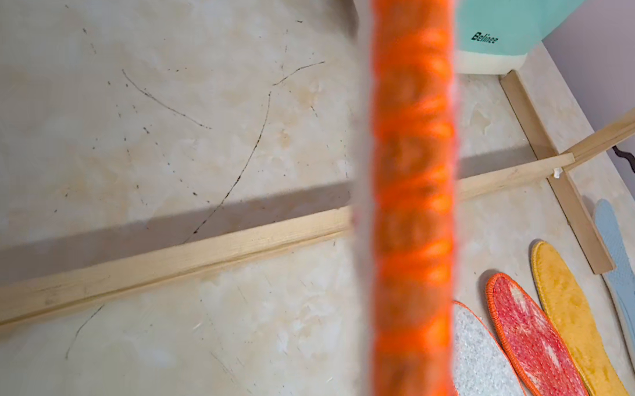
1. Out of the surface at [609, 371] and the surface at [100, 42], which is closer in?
the surface at [100, 42]
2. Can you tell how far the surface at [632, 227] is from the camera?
53.7cm
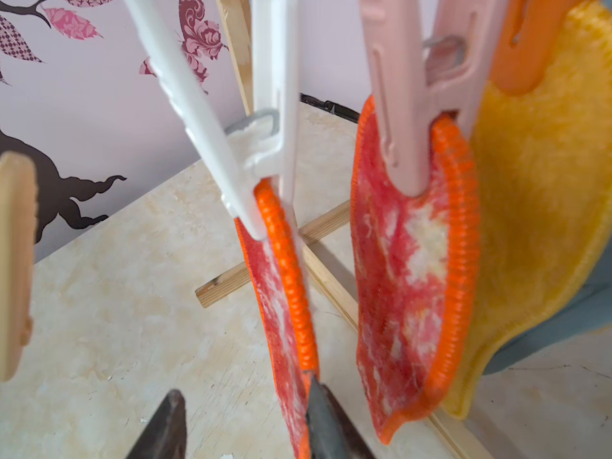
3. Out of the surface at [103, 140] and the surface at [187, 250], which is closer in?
the surface at [187, 250]
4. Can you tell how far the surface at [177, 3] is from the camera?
52.5cm
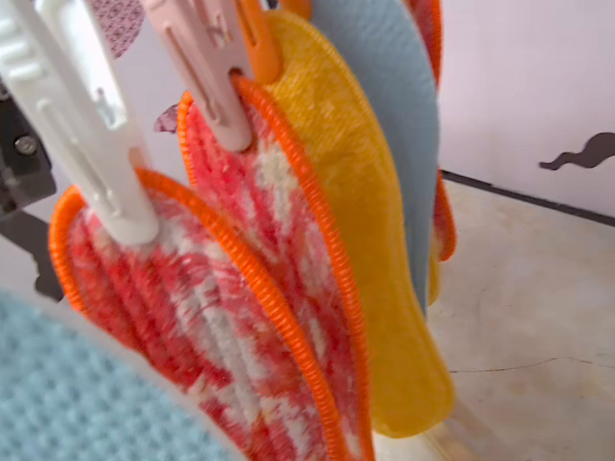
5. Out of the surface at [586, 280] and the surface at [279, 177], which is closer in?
the surface at [279, 177]
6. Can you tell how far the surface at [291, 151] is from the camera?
12.5cm
